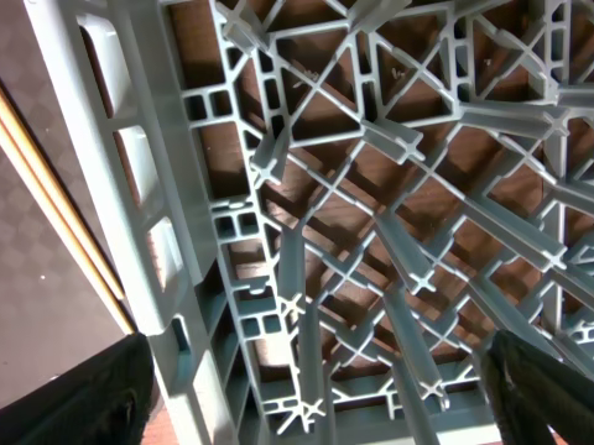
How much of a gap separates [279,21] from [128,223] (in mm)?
130

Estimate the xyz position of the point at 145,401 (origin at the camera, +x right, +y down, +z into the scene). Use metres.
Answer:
(-0.035, 0.042, 0.094)

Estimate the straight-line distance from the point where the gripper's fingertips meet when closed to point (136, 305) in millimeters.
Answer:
84

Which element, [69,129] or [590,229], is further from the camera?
[590,229]

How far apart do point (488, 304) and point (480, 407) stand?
100 millimetres

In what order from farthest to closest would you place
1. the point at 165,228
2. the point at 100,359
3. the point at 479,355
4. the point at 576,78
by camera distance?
the point at 479,355 > the point at 576,78 > the point at 165,228 > the point at 100,359

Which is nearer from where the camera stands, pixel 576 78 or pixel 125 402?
pixel 125 402

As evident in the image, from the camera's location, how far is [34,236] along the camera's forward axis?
0.247 meters

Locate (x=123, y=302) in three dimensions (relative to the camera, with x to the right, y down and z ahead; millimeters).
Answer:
(-109, 50, 257)

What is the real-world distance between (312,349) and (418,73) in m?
0.152

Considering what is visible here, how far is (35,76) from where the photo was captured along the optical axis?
0.217 meters

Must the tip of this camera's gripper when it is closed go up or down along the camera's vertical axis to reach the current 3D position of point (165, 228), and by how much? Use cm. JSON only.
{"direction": "up", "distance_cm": 3.2}

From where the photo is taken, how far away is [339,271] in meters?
0.229

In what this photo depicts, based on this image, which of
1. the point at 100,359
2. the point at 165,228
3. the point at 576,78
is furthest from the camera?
the point at 576,78

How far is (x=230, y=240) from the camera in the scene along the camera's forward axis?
0.232 m

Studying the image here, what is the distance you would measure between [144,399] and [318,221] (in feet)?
0.547

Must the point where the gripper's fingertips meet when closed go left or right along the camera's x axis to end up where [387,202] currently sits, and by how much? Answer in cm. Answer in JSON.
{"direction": "right", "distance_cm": 5.2}

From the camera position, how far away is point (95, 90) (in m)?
0.133

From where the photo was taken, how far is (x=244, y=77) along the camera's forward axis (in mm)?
212

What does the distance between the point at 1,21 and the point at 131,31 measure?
9.8 centimetres

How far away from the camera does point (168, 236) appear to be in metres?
0.178

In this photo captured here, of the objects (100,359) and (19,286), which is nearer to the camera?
(100,359)

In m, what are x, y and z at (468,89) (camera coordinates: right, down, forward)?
(0.090, -0.070, 0.207)

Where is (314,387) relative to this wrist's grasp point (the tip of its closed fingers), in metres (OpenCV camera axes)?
(0.005, 0.041, 0.089)

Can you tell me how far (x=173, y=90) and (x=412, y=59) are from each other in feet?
0.390

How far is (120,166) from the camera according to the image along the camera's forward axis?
0.141 metres

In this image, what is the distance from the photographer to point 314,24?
0.198m
